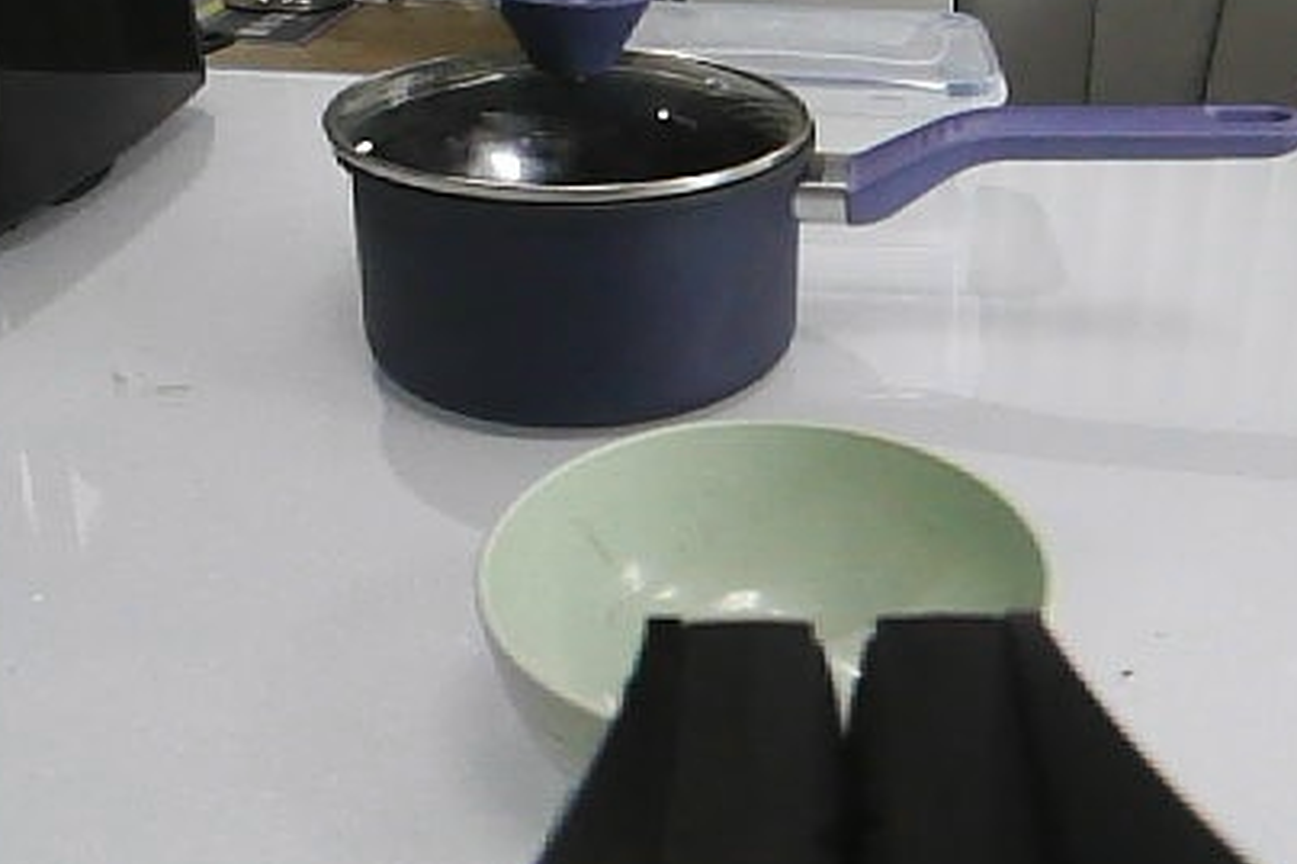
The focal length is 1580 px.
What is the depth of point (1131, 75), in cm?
160.7
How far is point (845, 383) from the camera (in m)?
0.583
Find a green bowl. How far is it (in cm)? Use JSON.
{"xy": [707, 521], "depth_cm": 43.6}
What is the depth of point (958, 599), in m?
0.406
